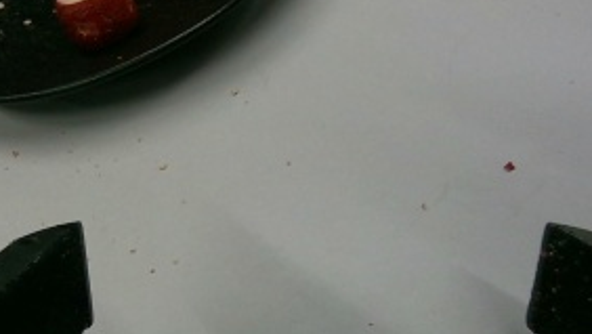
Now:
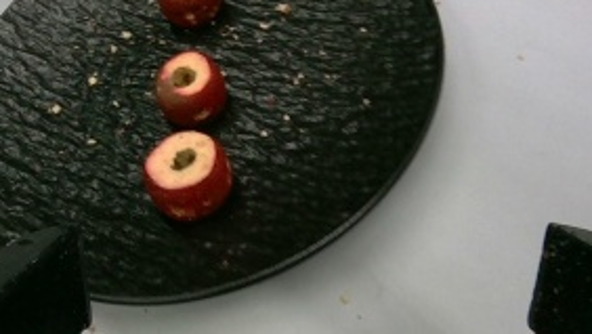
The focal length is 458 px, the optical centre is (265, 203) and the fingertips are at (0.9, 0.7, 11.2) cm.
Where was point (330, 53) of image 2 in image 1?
out of view
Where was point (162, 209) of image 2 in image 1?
[71, 32]
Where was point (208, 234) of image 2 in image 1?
[113, 51]
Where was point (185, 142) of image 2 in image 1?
out of view
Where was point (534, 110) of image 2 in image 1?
out of view
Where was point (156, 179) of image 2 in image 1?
[63, 2]
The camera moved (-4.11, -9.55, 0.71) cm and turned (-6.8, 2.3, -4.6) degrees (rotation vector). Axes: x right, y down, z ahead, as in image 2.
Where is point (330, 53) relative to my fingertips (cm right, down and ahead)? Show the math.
Same point in image 1: out of view, so can't triangulate
Depth ≈ 19.2 cm
Right of the camera = (x − centre x) × depth / focal length = (330 − 265) × 19.2 / 458 = 2.7 cm
Down from the camera = (y − centre y) × depth / focal length = (53 − 203) × 19.2 / 458 = -6.3 cm
Offset = (right, down, depth) − fingertips = (2.7, -6.3, 19.2) − (0.9, 0.7, 11.2) = (1.8, -7.0, 8.0) cm
Would the fingertips close on that exact spot? no
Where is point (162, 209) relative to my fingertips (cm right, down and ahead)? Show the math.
Same point in image 1: (71, 32)
Lens distortion: small
With the camera's turn undone = (71, 32) rotated by (6.8, -2.3, 4.6) degrees = (55, -54)
Shift in y = -54 − 209 = -263 px
Pixels from centre = -54 − 203 = -257 px
Depth = (focal length × move down − pixels from centre × move ahead) / shift = (458 × (-9.55) − (-257) × 0.71) / (-263) = (-4373.9 − (-182.47)) / (-263) = -4191.43 / (-263) = 15.9 cm
Right of the camera = (x − centre x) × depth / focal length = (162 − 265) × 15.9 / 458 = -3.6 cm
Down from the camera = (y − centre y) × depth / focal length = (209 − 203) × 15.9 / 458 = 0.2 cm
Offset = (right, down, depth) − fingertips = (-3.6, 0.2, 15.9) − (0.9, 0.7, 11.2) = (-4.5, -0.5, 4.7) cm
Would the fingertips close on that exact spot? no
